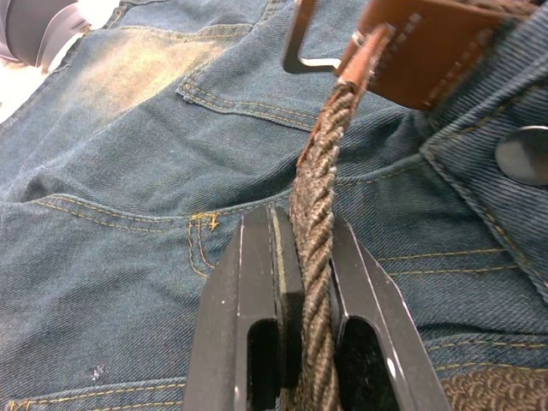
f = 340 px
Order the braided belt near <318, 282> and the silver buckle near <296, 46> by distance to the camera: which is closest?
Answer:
Closer: the braided belt
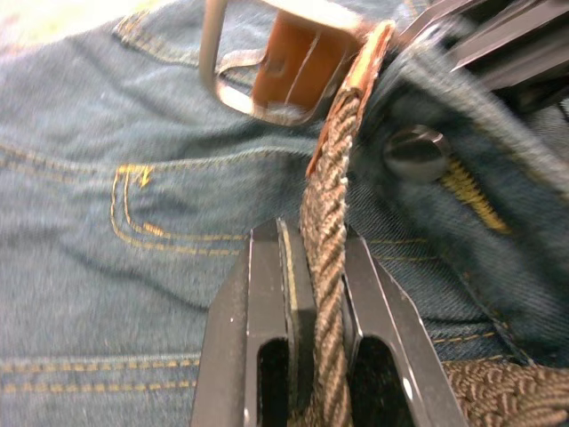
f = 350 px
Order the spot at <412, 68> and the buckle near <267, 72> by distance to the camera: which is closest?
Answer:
Closer: the spot at <412, 68>
